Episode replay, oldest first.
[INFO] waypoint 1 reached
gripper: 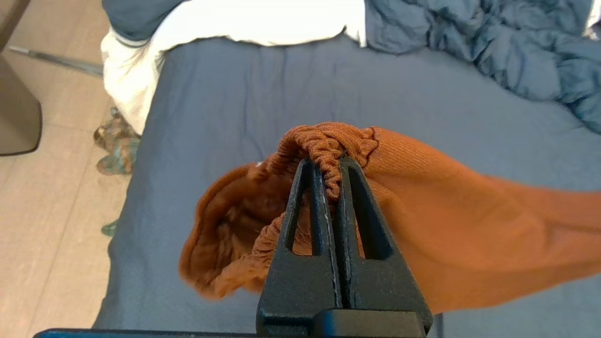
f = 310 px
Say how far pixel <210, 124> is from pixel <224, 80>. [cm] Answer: About 11 cm
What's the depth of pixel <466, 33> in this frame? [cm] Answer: About 87 cm
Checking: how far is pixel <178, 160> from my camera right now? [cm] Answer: About 55 cm
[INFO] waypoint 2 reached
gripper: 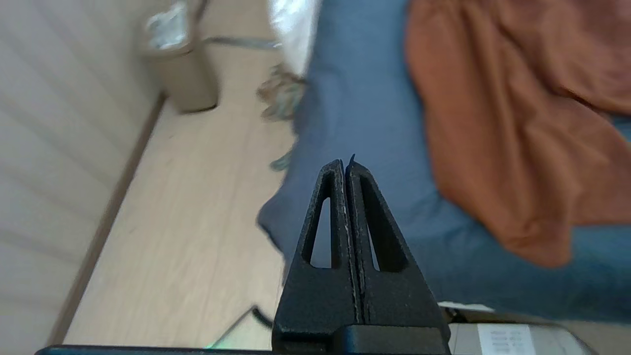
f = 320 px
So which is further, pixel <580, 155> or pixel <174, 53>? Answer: Pixel <174, 53>
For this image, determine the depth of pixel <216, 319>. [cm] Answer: About 82 cm
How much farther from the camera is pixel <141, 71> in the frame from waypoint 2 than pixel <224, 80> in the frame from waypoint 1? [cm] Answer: 28 cm
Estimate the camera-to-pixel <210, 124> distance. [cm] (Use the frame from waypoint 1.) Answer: About 60 cm
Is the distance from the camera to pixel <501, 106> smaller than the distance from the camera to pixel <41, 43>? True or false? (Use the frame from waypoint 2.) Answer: True
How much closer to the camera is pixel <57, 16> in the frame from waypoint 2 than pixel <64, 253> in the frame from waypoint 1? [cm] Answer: 31 cm
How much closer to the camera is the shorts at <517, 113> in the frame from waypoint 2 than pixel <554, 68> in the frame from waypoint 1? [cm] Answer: 54 cm
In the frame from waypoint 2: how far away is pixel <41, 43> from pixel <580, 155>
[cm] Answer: About 91 cm
